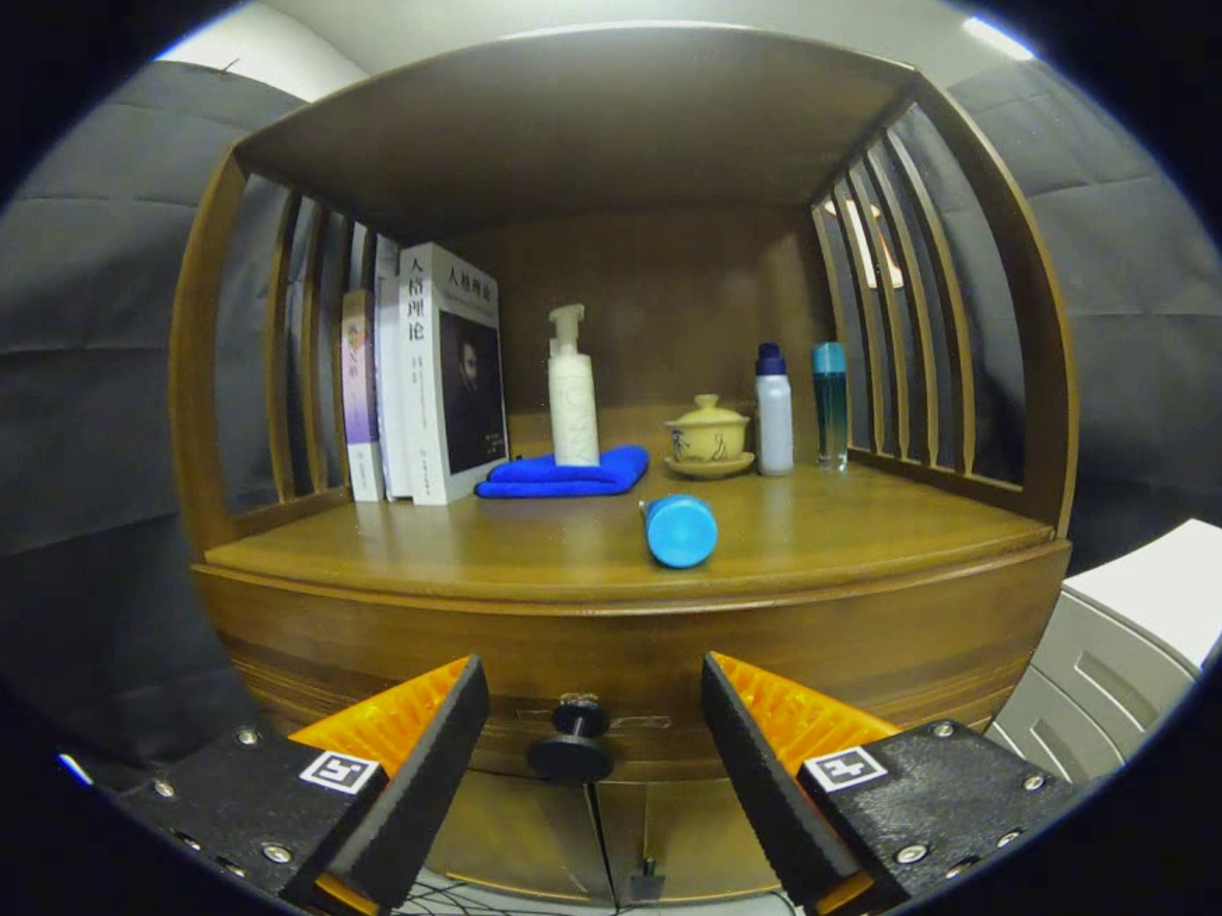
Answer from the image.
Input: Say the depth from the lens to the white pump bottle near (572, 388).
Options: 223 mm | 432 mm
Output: 432 mm
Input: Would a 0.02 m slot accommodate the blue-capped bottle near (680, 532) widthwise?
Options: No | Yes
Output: No
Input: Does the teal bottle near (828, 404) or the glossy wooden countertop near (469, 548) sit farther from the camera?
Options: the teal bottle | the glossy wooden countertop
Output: the teal bottle
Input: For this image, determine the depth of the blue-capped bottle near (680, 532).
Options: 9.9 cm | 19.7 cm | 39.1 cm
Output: 19.7 cm
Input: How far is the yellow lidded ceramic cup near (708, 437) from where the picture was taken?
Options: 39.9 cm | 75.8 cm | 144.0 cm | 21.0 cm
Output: 39.9 cm
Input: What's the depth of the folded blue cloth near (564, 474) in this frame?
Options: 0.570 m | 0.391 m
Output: 0.391 m
